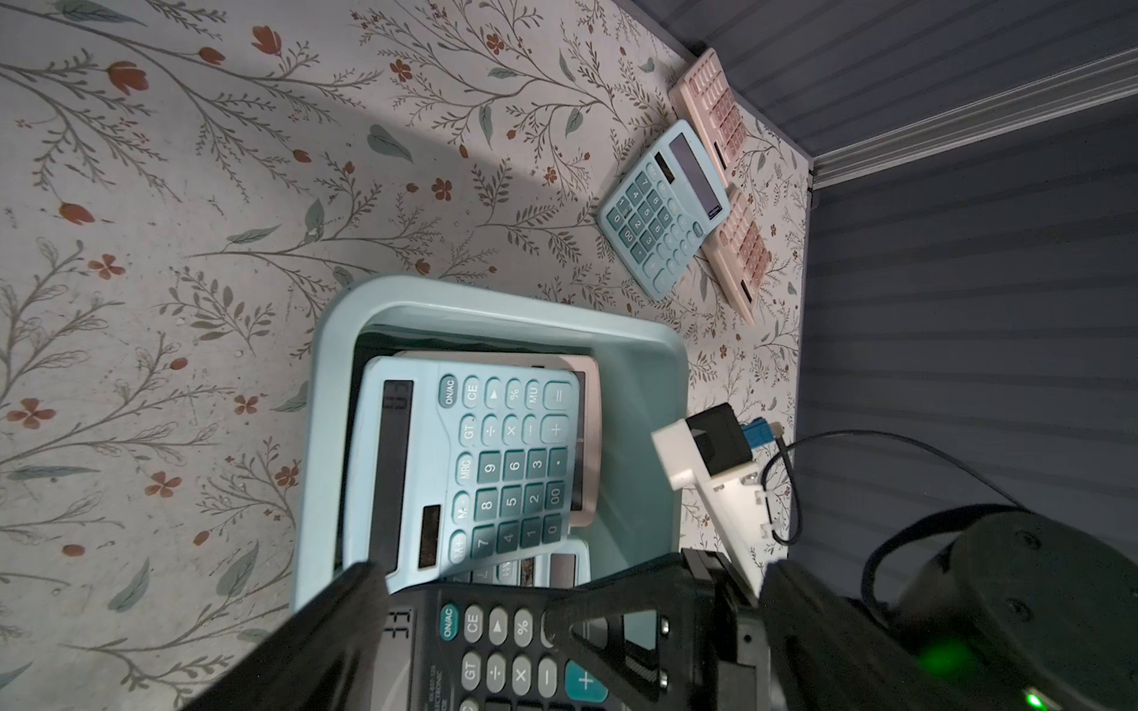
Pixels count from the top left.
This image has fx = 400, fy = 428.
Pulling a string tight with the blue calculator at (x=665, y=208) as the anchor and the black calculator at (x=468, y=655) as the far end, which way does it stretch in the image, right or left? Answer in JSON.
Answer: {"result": "left"}
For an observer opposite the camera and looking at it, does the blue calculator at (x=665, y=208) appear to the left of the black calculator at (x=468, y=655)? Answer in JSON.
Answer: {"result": "yes"}
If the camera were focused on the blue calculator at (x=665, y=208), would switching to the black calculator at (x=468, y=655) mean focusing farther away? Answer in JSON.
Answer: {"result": "no"}
